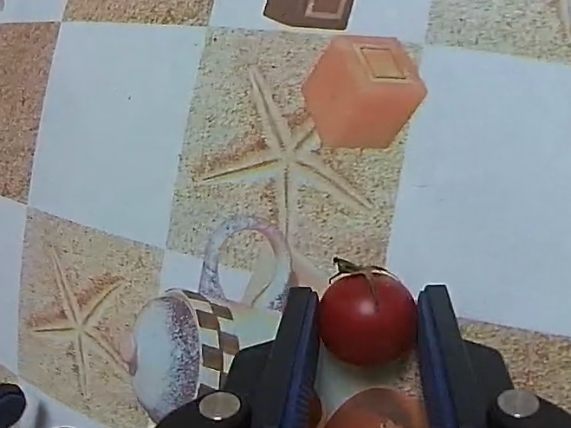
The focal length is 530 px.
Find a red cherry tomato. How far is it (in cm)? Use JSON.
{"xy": [367, 321], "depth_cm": 11.2}
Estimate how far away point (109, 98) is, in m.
0.154
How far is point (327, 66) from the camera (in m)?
0.138
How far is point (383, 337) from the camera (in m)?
0.112
